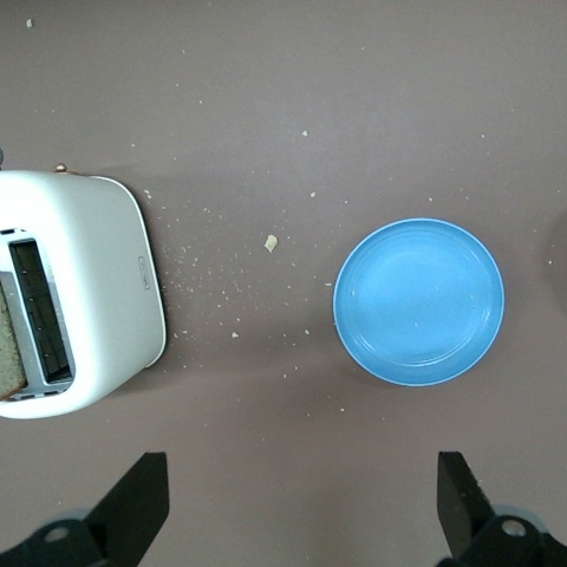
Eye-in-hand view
Question: If the gripper shifted slightly left, as seen from its camera, would its distance to the toaster become smaller or larger?
Answer: smaller

Question: Does hugging the right side of the frame give less or more clearance from the toaster than hugging the left side?
Answer: more

